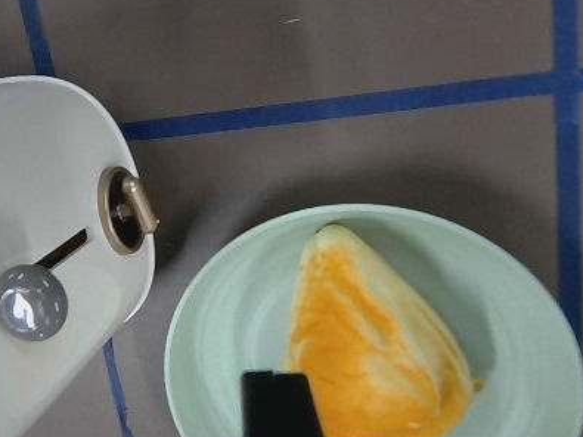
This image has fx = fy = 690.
Q: right or left: to end up in the horizontal centre of the frame, which way does the round grey knob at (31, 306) move?
A: right
Q: Is the width of the round grey knob under 1 cm?
A: no
